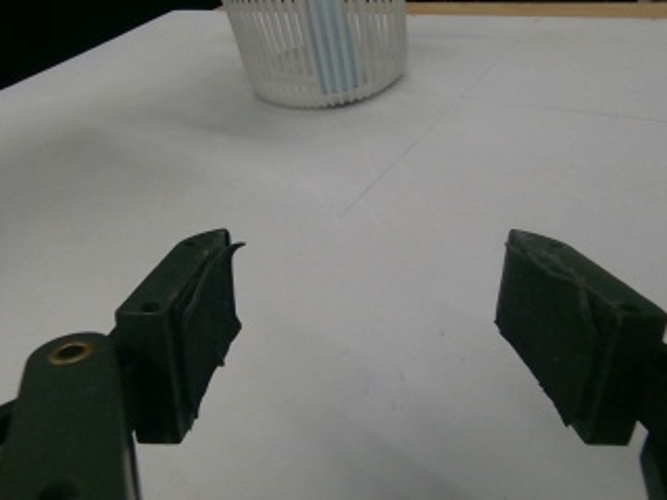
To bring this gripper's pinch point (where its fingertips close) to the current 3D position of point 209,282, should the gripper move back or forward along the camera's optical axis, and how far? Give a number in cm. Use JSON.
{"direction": "back", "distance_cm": 2.9}

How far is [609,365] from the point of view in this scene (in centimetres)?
7.1

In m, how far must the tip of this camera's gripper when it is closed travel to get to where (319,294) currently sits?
0.08

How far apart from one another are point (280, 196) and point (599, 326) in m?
0.19

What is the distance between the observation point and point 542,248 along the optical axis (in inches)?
3.59

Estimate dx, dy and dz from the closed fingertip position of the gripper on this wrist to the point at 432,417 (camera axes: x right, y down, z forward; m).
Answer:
(0.023, 0.047, 0.031)

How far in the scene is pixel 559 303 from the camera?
0.08 m

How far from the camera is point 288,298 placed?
0.19 meters

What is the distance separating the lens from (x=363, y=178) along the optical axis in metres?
0.25

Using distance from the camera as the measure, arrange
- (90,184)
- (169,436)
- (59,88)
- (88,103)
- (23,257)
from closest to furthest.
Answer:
(169,436) → (23,257) → (90,184) → (88,103) → (59,88)

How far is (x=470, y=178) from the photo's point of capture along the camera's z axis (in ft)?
0.76

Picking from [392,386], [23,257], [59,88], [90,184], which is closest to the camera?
[392,386]

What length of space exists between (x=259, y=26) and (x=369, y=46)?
0.239ft

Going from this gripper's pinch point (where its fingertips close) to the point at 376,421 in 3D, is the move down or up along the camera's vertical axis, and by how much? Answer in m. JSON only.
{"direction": "down", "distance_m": 0.049}

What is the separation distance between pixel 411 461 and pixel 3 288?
22.3cm

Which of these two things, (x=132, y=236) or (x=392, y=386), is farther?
(x=132, y=236)

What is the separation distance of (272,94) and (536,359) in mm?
290

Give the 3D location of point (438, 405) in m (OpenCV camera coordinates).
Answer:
(0.034, 0.050, 0.146)

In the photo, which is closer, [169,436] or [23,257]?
[169,436]

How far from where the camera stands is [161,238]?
239 millimetres

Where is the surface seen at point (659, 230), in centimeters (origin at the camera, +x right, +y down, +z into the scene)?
(13.2, -0.8, 18.3)

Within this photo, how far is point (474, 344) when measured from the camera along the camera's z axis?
16.0 cm

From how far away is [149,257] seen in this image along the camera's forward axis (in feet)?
0.76

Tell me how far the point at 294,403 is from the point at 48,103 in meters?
0.43

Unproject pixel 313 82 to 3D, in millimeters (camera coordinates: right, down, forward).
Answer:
(-13, -111, 300)

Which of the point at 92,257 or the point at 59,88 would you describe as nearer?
the point at 92,257

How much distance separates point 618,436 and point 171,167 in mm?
281
